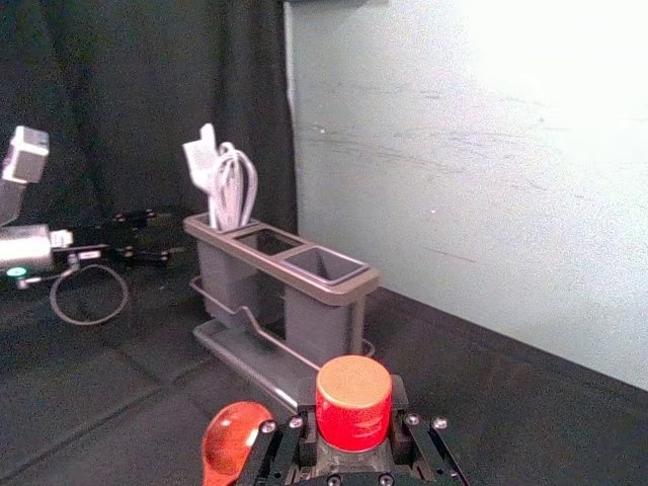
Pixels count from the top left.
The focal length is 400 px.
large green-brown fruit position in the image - no large green-brown fruit visible
red cap (x, y) - <353, 403>
